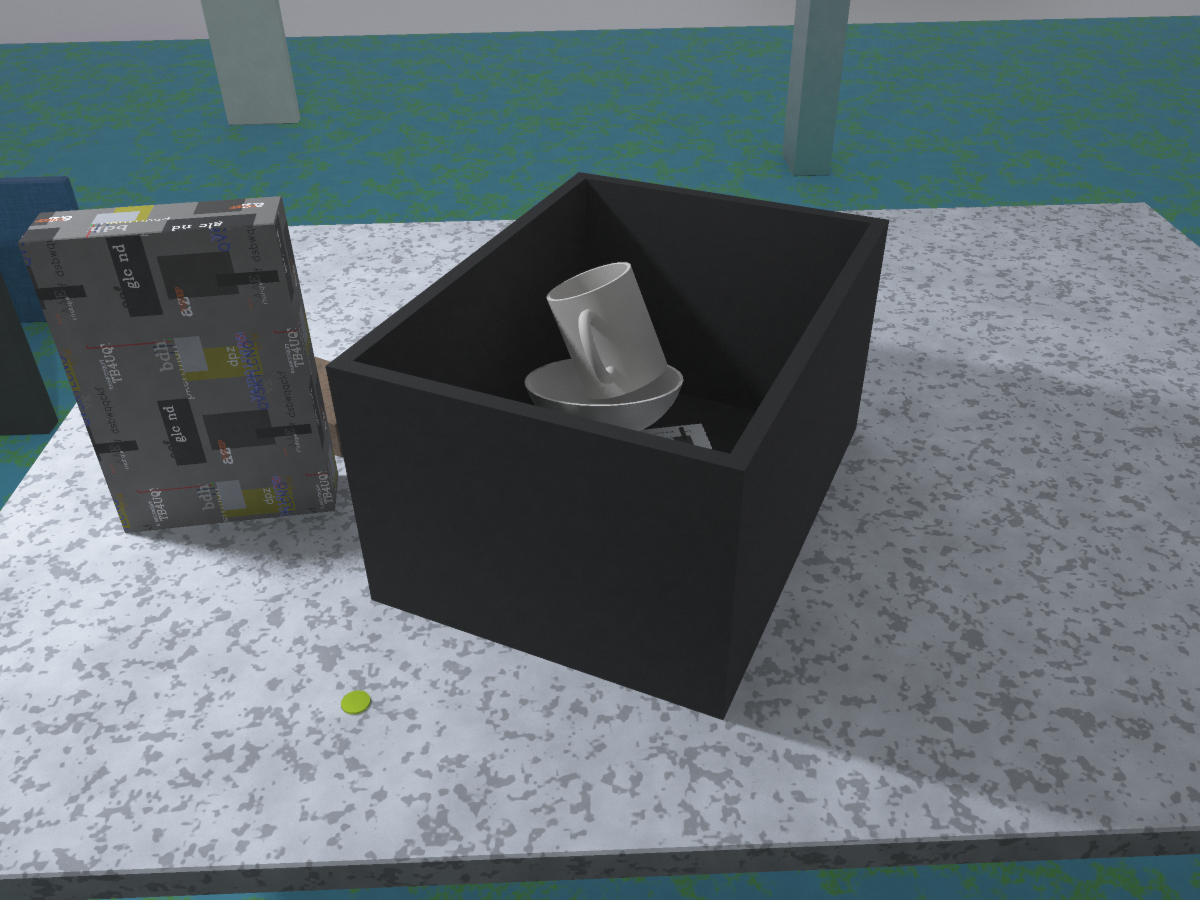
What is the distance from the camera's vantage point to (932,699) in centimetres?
73.6

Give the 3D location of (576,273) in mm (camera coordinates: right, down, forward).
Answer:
(-23, -175, 1013)

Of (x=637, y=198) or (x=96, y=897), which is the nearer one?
(x=96, y=897)

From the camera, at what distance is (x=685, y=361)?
3.430 feet

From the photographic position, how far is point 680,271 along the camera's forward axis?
99.1 cm

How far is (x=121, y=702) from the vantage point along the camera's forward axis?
2.443 ft

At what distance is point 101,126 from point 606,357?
3.71 metres

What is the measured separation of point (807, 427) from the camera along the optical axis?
0.76 m

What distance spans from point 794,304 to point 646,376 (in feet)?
0.60

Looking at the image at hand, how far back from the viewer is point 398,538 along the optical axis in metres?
0.77

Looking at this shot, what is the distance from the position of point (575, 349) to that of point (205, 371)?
301 millimetres

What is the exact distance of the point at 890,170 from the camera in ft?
11.01

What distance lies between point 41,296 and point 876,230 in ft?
2.19

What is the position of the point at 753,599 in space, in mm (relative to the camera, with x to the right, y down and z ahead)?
(108, 105, 720)

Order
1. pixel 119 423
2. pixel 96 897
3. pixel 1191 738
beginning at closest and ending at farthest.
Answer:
pixel 96 897 → pixel 1191 738 → pixel 119 423

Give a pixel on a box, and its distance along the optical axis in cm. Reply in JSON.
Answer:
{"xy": [188, 358], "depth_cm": 81.4}

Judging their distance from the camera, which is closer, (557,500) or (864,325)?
(557,500)

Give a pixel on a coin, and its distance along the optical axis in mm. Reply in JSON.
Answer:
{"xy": [355, 702], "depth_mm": 739}

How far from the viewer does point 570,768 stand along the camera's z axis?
0.69 m
